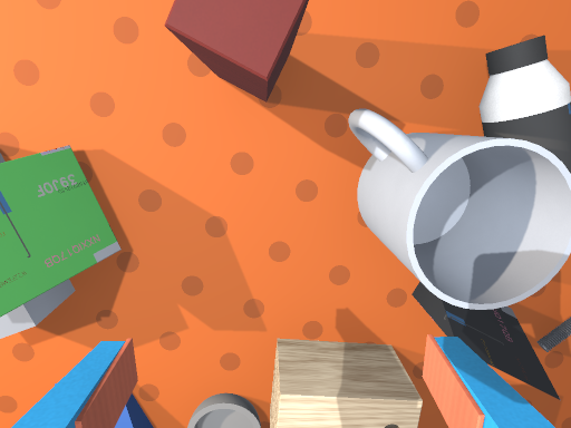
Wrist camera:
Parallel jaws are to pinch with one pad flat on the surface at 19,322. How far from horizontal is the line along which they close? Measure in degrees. 90°
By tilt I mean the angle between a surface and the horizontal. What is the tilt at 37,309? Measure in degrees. 90°
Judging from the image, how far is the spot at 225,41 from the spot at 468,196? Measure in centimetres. 21.1 centimetres
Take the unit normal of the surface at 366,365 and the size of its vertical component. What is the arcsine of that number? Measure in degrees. 0°
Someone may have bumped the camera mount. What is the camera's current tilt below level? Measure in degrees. 76°
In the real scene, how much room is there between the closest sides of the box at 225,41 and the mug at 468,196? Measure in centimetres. 4.3 centimetres
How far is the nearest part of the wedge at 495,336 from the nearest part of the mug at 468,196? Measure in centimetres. 1.7 centimetres
